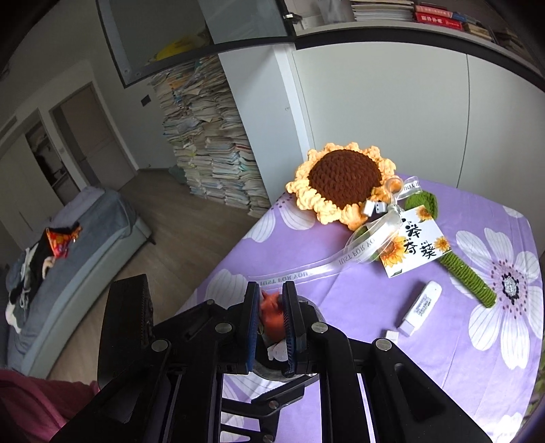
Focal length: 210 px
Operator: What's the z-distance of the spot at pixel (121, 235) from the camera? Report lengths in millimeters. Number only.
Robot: 1128
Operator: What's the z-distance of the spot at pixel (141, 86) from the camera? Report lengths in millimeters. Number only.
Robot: 1491
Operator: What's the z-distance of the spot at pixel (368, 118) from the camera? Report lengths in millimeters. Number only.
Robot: 516
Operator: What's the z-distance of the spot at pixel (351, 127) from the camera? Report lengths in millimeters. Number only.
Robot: 573
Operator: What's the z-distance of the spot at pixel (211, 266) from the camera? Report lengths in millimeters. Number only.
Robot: 1089
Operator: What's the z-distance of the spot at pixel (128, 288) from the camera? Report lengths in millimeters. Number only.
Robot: 103
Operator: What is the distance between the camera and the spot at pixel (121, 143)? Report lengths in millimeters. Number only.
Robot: 2717
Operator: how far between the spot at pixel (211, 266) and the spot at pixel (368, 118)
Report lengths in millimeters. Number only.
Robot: 990
